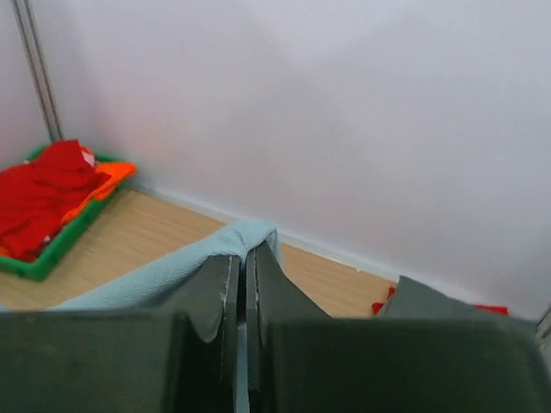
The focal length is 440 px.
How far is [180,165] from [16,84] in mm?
422

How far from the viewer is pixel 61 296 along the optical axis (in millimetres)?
827

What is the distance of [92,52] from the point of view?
3.002ft

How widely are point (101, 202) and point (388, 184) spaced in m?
0.63

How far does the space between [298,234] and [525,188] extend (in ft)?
1.50

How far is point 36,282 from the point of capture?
0.84m

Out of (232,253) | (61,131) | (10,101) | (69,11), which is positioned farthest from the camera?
(61,131)

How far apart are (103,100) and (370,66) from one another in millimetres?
616

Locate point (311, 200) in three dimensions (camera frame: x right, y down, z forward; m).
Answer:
(0.076, -0.013, 0.936)

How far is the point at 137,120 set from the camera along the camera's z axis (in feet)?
3.24

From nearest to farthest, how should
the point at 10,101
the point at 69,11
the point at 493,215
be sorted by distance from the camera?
the point at 493,215, the point at 69,11, the point at 10,101

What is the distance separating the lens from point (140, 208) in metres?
1.03

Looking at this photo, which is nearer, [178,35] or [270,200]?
[178,35]

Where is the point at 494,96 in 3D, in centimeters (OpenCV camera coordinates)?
(33.4, -16.8, 67.8)

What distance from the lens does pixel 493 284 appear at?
89.3 cm

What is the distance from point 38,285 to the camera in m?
0.84

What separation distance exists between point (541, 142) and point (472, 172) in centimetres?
11.2

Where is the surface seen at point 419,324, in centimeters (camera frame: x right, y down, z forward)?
(1.1, 0.9, 3.6)

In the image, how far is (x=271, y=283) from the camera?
0.319 ft

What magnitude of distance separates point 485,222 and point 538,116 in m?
0.22

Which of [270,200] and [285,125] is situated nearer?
[285,125]

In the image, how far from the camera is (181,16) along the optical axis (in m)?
0.79
